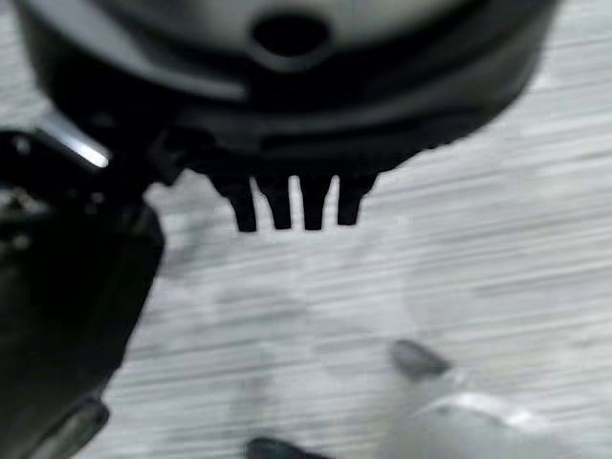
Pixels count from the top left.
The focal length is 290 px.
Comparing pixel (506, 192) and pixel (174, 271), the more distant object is pixel (174, 271).
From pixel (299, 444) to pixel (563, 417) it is 46.9cm.
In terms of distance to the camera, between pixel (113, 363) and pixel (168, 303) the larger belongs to pixel (168, 303).
